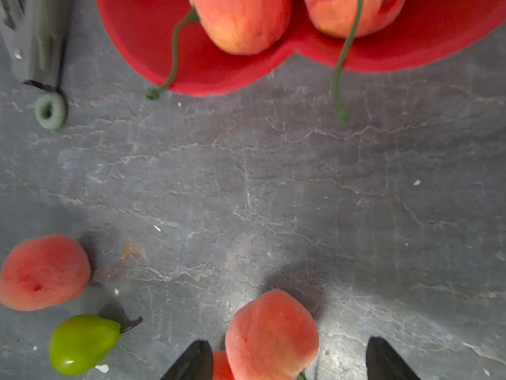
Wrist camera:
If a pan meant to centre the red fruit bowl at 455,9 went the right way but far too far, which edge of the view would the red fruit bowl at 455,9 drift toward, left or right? Left.
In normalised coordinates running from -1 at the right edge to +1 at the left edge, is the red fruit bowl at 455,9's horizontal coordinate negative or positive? Negative.
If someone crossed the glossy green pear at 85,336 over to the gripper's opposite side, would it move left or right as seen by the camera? Right.
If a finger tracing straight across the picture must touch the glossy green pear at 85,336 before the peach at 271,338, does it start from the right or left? Left.
